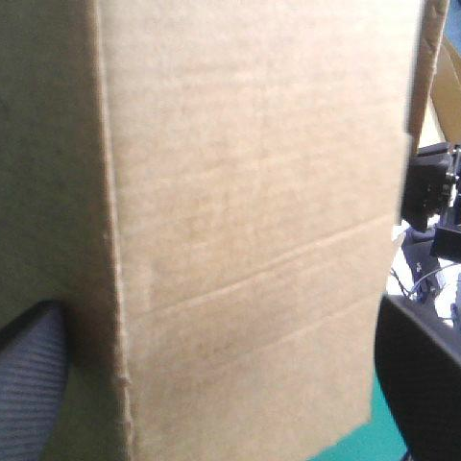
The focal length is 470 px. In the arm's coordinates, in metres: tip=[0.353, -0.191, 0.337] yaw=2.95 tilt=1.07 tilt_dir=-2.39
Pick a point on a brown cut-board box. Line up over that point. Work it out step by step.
Brown cut-board box: pixel (178, 168)
Where the gripper would land: (205, 335)
Offset right in the picture ≈ -0.027 m
Offset up in the picture ≈ 0.033 m
Picture right, in the arm's axes = (cos(yaw), sin(yaw)) = (cos(2.95), sin(2.95)) = (-0.982, 0.190)
Picture up, in the arm's axes = (-sin(yaw), cos(yaw)) = (-0.190, -0.982)
Move = offset right × picture right + offset up × picture up = -0.027 × (-0.982, 0.190) + 0.033 × (-0.190, -0.982) = (0.020, -0.038) m
Target = tip + move = (0.353, -0.191) + (0.020, -0.038) = (0.373, -0.229) m
Length of the move = √(0.020² + (-0.038)²) = 0.043 m
Already lined up (within 0.02 m)? 0.043 ≥ 0.02, so no
